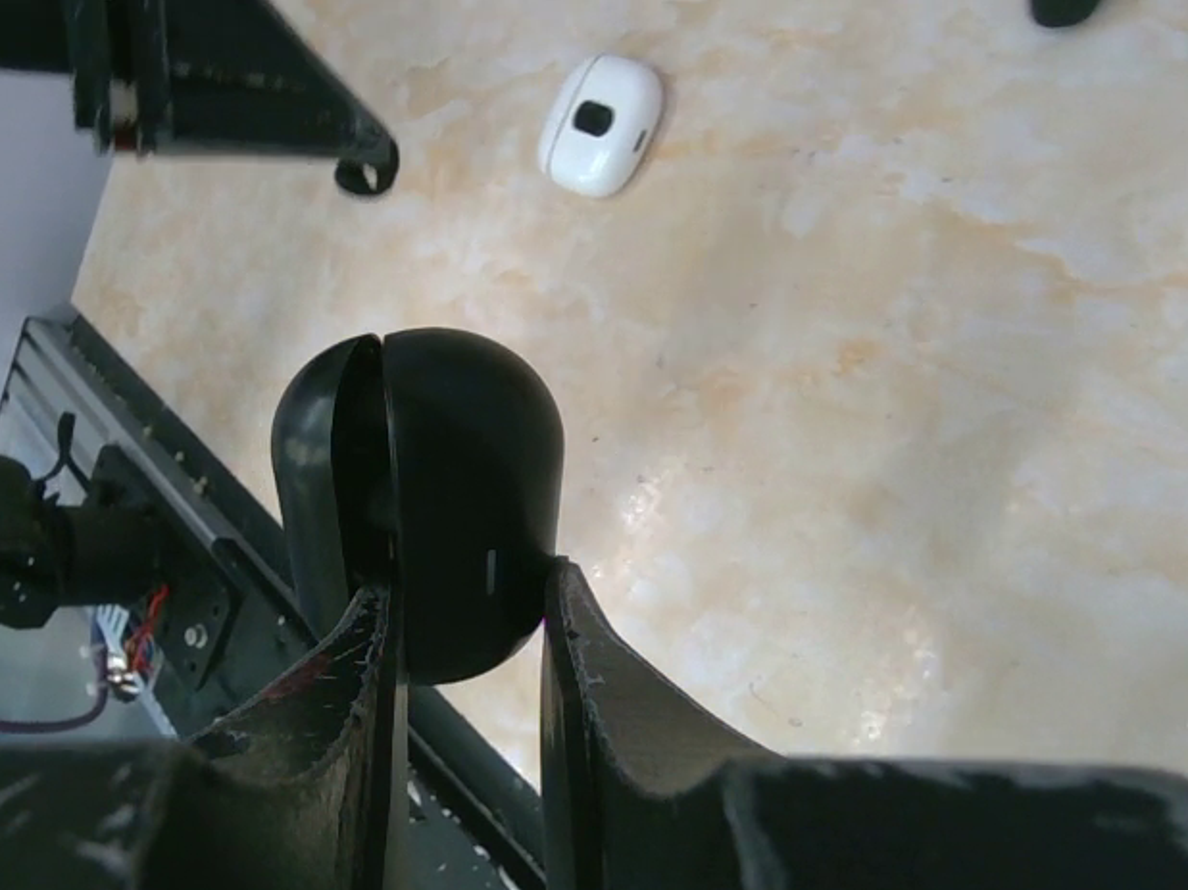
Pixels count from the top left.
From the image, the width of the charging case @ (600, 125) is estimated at 4.1 centimetres.
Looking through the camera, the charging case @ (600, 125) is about 32.0 centimetres away.
